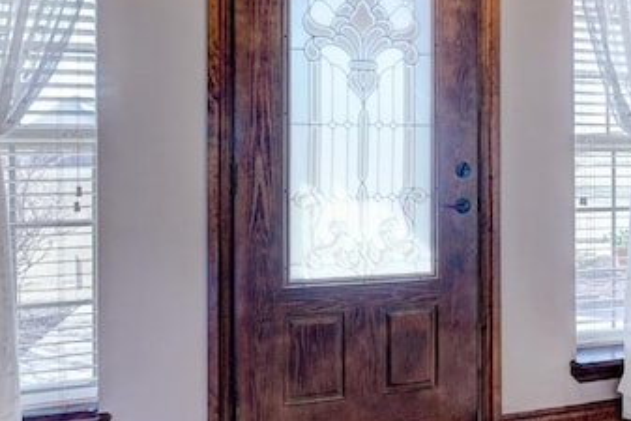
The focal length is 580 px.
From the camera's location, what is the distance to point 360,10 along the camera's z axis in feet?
7.27

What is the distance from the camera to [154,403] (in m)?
2.25

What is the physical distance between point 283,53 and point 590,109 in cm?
138

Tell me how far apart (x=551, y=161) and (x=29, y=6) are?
80.5 inches

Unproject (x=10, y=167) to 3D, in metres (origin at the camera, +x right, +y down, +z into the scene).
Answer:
(-1.02, -0.16, 2.16)

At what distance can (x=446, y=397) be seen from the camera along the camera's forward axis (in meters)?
2.37

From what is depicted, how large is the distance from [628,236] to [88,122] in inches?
88.8

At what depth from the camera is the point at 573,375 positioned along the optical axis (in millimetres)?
2437

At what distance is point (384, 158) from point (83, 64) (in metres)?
1.14

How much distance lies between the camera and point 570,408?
245 cm

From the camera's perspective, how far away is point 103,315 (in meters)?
2.21

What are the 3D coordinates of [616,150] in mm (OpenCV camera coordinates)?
(1383, -272, 2450)

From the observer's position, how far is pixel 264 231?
2.24 meters

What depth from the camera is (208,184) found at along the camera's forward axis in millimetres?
2196

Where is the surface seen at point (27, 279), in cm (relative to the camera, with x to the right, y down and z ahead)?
(-97, 23, 220)

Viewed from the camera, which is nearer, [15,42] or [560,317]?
[15,42]

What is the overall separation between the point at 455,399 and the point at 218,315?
1.02 metres

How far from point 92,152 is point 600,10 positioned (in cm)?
211

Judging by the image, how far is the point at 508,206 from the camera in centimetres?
235
